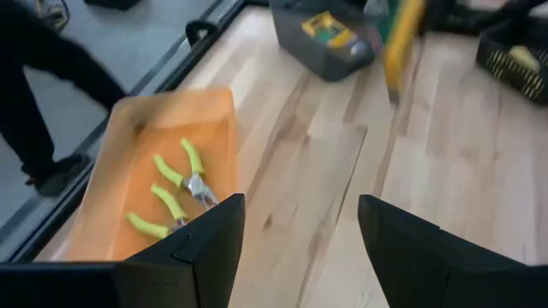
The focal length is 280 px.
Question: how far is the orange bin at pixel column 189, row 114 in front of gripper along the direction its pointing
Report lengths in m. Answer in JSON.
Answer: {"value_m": 0.360}

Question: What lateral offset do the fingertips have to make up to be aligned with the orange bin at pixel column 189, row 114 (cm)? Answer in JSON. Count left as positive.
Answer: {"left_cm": 15.6}

